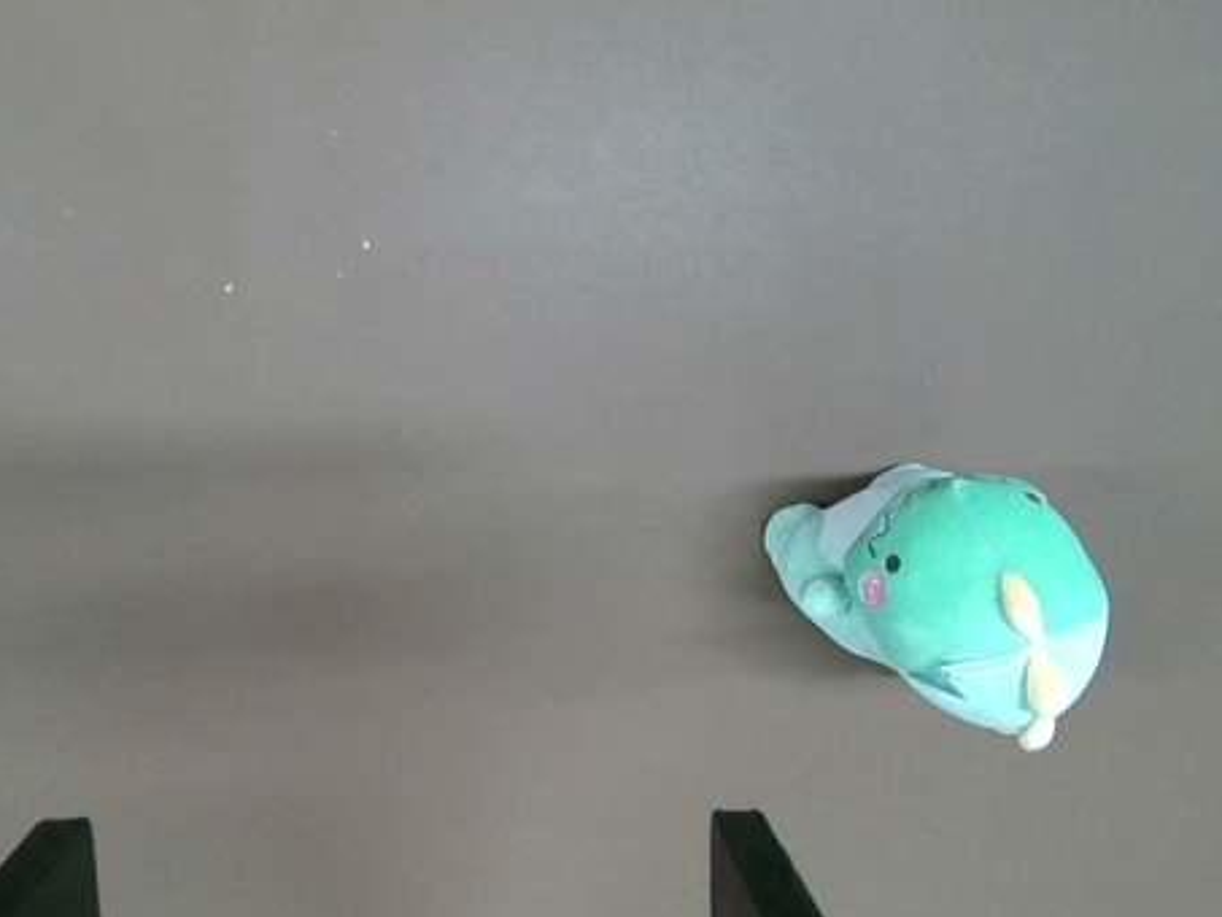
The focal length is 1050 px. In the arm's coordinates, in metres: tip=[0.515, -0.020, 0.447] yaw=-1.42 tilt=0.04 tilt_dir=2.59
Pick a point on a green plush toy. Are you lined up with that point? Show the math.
Green plush toy: at (948, 578)
Going straight down, the gripper lands at: (465, 447)
Error right in the image ≈ 0.207 m
Error up in the image ≈ -0.035 m
Image right, in the arm's axes = (cos(yaw), sin(yaw)) = (cos(-1.42), sin(-1.42)) = (0.150, -0.989)
Image up, in the arm's axes = (-sin(yaw), cos(yaw)) = (0.989, 0.150)
Move = error right * image right + error up * image up = 0.207 * (0.150, -0.989) + (-0.035) * (0.989, 0.150) = (-0.004, -0.210) m
New position = tip + move = (0.515, -0.020) + (-0.004, -0.210) = (0.511, -0.230) m
Length of the move = sqrt((-0.004)^2 + (-0.210)^2) = 0.210 m
Lined up (within 0.02 m)? 0.210 >= 0.02, so no
